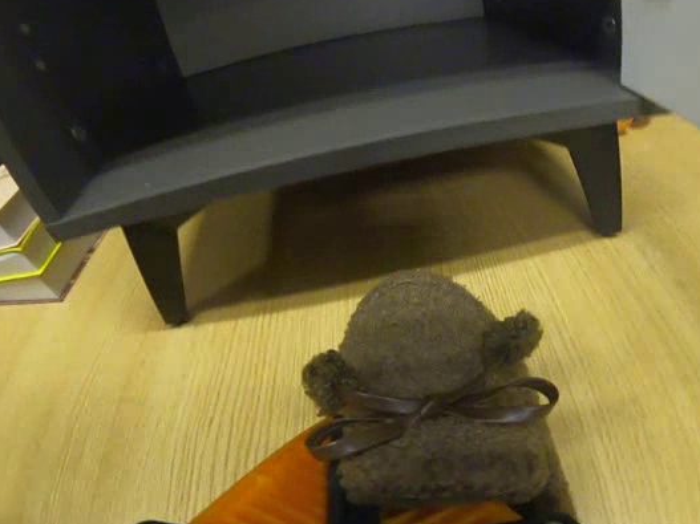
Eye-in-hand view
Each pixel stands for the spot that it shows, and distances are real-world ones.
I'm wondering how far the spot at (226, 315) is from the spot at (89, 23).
Taking depth into account, the spot at (89, 23) and the spot at (226, 315) are 9.4 inches apart.
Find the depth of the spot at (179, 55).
Relative to the camera, the spot at (179, 55) sits at a depth of 13.7 inches.
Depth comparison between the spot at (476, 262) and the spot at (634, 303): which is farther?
Checking the spot at (476, 262) against the spot at (634, 303), the farther from the camera turns out to be the spot at (476, 262).
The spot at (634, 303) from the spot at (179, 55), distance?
The spot at (634, 303) and the spot at (179, 55) sit about 16.9 inches from each other.
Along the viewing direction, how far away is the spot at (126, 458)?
From where the picture was taken, the spot at (126, 458) is about 7.2 inches away.
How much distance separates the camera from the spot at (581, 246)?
Relative to the camera, the spot at (581, 246) sits at a depth of 9.0 inches.
